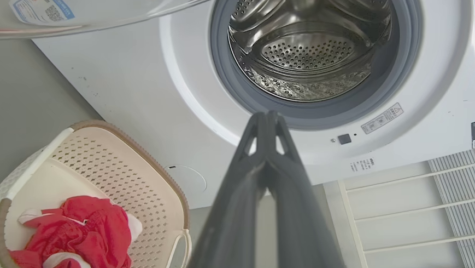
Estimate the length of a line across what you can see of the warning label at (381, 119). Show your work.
Physical size ≈ 8.1 cm
Opposite edges: (364, 131), (401, 107)
Size in the image = √((401 - 364)² + (131 - 107)²) = 44 px
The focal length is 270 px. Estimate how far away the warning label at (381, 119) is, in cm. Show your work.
Distance from the camera = focal length · physical size / size in the image = 270 · 8.1 / 44 = 49.7 cm
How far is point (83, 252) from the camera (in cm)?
39.0
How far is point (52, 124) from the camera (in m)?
0.499
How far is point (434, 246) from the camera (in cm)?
188.6
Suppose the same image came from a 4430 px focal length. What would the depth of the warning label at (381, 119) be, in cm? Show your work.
Distance from the camera = focal length · physical size / size in the image = 4430 · 8.1 / 44 = 815.5 cm
